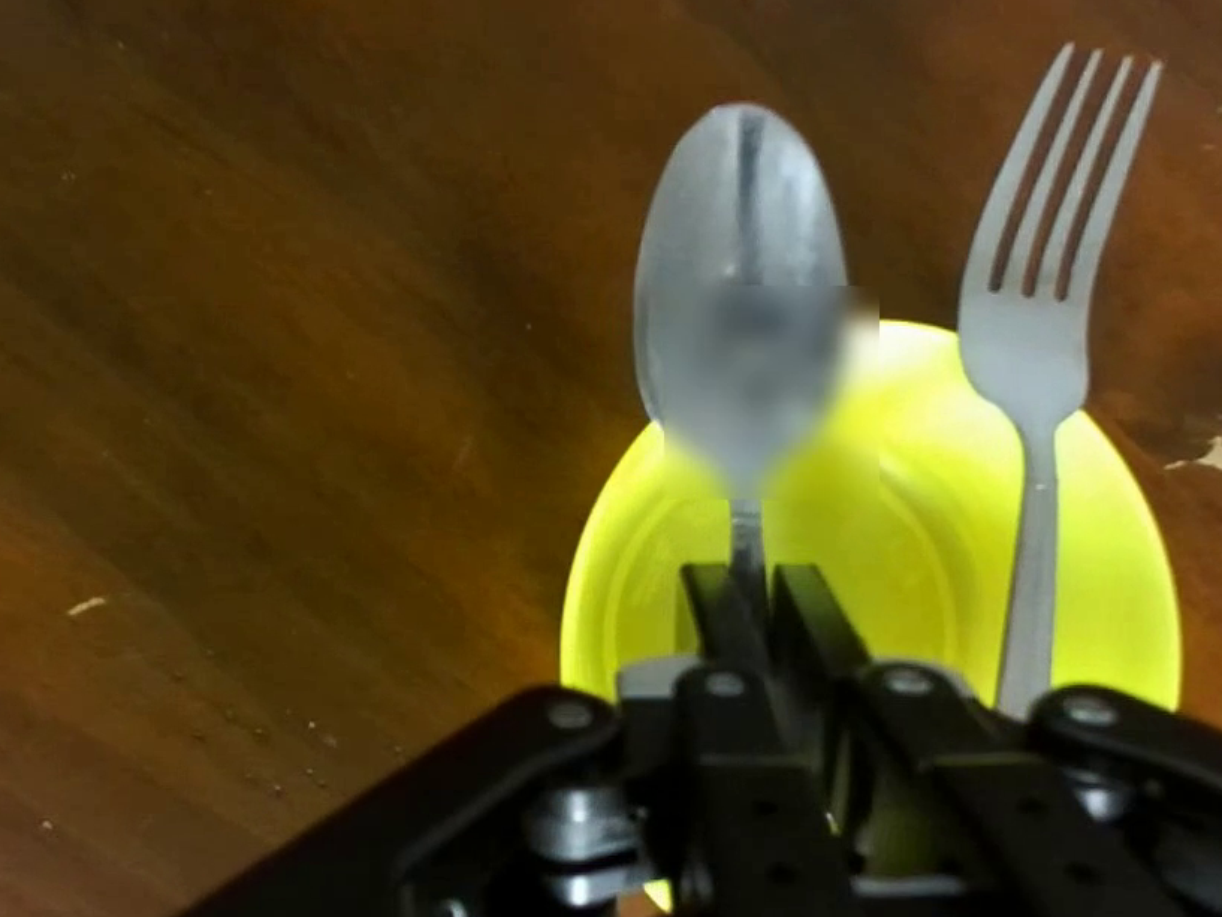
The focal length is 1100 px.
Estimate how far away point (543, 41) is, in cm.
23.8
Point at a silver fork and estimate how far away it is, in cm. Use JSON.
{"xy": [1023, 317], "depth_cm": 20.5}
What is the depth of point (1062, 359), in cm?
20.5
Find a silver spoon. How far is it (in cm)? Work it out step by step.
Position in the image: (738, 262)
Edge pixels: (635, 353), (838, 367)
Size in the image = √((838 - 635)² + (367 - 353)²) = 203 px
True size ≈ 3.1 cm
Distance = focal length × true size / size in the image = 1100 × 3.1 / 203 = 16.8 cm
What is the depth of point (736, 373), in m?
0.164
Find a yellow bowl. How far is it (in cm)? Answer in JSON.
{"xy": [890, 504], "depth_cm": 24.9}
